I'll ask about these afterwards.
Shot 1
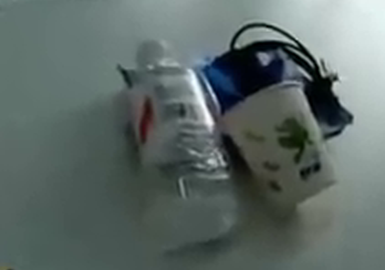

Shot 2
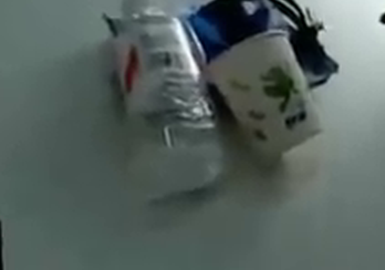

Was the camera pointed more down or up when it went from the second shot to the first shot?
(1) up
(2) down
(1)
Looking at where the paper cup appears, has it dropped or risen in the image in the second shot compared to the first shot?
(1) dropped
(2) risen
(2)
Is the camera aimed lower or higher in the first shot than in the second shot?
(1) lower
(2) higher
(2)
